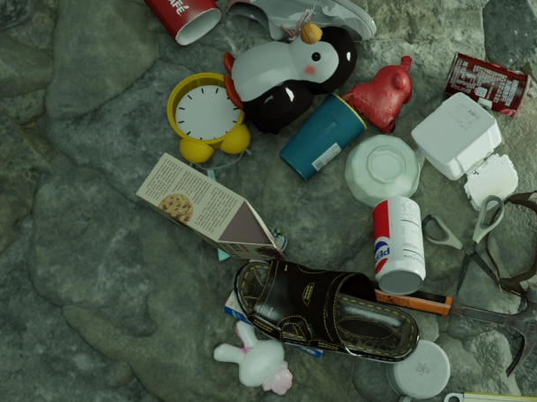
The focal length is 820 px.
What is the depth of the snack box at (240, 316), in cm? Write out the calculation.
Edge pixels: (229, 294), (319, 358)
Actual size ≈ 15.7 cm
Size in pixels = sqrt((319 - 229)^2 + (358 - 294)^2) = 110 px
Depth = focal length * actual size / size in pixels = 820 * 15.7 / 110 = 117.0 cm
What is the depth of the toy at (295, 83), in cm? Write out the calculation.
Edge pixels: (228, 97), (357, 50)
Actual size ≈ 20.0 cm
Size in pixels = sqrt((357 - 228)^2 + (97 - 50)^2) = 137 px
Depth = focal length * actual size / size in pixels = 820 * 20.0 / 137 = 119.7 cm
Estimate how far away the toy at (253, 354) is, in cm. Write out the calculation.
Edge pixels: (221, 343), (284, 394)
Actual size ≈ 11.4 cm
Size in pixels = sqrt((284 - 221)^2 + (394 - 343)^2) = 81 px
Depth = focal length * actual size / size in pixels = 820 * 11.4 / 81 = 115.4 cm
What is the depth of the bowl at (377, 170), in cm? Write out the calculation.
Edge pixels: (344, 170), (420, 170)
Actual size ≈ 11.3 cm
Size in pixels = 420 - 344 = 76 px
Depth = focal length * actual size / size in pixels = 820 * 11.3 / 76 = 121.9 cm
